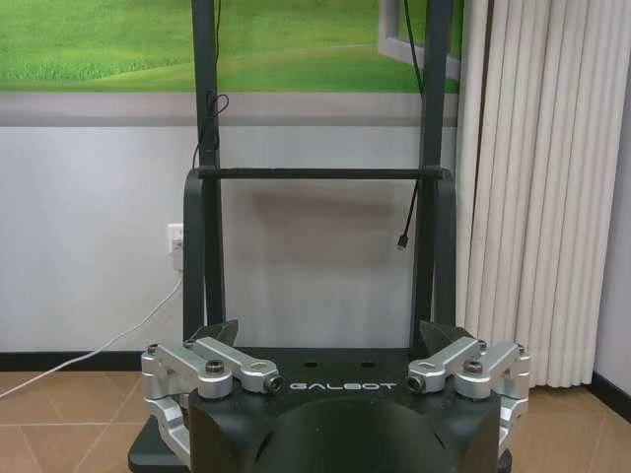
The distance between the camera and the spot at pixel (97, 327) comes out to 108.4 cm.
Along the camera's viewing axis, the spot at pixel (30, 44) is 93.3 cm out.
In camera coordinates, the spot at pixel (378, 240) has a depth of 106.2 cm.
